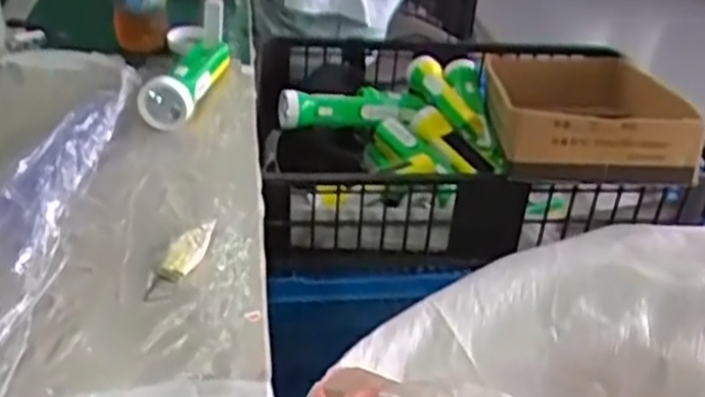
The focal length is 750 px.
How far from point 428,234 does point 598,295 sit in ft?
0.827

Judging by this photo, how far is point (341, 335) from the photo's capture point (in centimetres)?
92.1

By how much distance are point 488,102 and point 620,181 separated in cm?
21.6

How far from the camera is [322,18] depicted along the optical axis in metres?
1.288

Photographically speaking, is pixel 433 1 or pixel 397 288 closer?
pixel 397 288

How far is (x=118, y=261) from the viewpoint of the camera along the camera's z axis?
0.588 m

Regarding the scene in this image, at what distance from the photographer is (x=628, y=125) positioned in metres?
0.795

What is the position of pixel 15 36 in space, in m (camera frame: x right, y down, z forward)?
(-0.406, -0.195, 0.901)

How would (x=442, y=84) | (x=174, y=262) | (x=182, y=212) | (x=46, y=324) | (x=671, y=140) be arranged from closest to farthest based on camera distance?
(x=46, y=324), (x=174, y=262), (x=182, y=212), (x=671, y=140), (x=442, y=84)

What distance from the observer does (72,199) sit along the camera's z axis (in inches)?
24.72

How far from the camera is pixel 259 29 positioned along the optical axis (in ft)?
4.596

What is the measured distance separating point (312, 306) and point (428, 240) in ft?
0.536

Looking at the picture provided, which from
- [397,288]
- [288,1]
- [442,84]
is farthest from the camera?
[288,1]

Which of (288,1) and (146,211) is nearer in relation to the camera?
(146,211)

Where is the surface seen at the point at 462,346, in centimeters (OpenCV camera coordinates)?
(9.7, 13.1, 66.2)

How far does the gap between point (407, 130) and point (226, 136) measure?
12.71 inches

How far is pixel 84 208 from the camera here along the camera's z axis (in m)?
0.635

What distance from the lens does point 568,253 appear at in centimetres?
76.4

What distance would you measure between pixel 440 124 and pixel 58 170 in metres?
0.556

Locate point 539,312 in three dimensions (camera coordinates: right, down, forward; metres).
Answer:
(0.168, 0.102, 0.669)

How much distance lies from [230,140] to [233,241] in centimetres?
17.1

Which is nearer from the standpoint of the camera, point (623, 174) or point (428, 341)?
point (428, 341)

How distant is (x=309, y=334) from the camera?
912 millimetres
